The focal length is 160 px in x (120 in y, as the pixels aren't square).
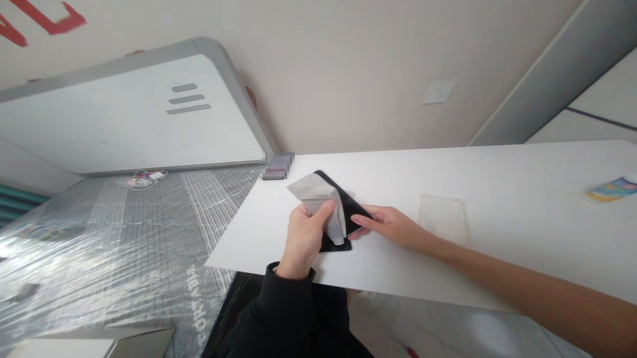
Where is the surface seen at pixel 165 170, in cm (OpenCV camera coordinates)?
(-97.2, -7.3, 97.4)

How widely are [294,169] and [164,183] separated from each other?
0.86 meters

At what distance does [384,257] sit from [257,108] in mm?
852

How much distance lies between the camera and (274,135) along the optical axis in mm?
794

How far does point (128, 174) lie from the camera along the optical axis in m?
1.00

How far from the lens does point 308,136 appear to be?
2.601ft

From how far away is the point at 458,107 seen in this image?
74.1 cm

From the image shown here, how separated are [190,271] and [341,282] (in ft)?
1.59

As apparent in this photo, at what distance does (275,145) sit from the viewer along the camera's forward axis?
84.0cm

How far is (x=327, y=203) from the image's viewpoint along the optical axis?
0.839 feet

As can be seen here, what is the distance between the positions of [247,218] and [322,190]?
237 millimetres

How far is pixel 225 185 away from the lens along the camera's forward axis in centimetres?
76.7

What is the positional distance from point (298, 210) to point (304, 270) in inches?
4.33

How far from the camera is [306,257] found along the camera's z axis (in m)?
0.22

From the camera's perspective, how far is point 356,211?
26.4cm

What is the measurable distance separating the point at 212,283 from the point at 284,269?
1.263 ft

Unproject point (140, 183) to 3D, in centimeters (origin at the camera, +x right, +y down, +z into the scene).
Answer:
(-102.9, 3.1, 87.6)

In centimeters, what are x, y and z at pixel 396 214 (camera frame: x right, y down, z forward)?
(11.8, 7.2, 25.2)
